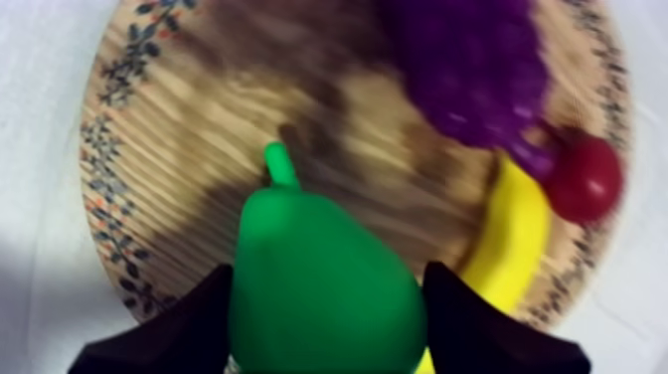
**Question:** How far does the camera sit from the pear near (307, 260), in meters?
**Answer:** around 0.111 m

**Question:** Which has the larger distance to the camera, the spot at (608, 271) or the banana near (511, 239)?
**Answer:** the spot at (608, 271)

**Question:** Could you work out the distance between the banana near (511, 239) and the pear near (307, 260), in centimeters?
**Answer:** around 10.6 cm

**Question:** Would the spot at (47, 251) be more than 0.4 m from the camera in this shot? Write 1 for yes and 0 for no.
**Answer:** 0

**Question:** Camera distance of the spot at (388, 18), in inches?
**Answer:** around 5.8 in

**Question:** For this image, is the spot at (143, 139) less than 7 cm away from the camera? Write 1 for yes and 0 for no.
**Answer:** 0

